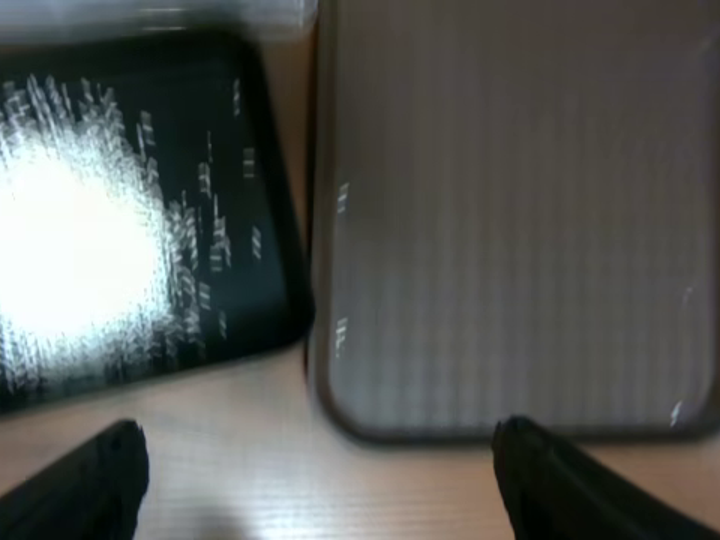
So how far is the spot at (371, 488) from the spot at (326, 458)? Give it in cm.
3.4 cm
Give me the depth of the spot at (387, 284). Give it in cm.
30.5 cm
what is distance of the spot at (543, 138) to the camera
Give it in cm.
33.7 cm
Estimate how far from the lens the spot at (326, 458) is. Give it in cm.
29.2 cm
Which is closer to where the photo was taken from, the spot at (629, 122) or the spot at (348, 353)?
the spot at (348, 353)
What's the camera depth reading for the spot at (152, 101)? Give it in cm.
27.5 cm
